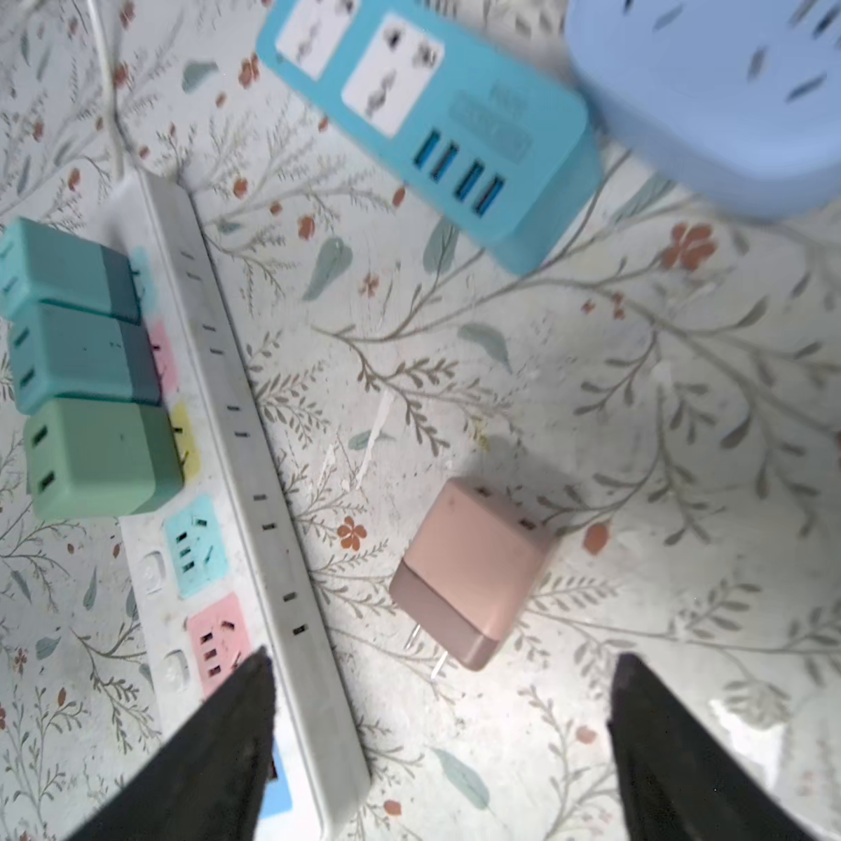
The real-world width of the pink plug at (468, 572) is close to four centimetres.
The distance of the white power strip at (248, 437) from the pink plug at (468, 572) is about twelve centimetres.
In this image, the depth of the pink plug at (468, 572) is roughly fifteen centimetres.
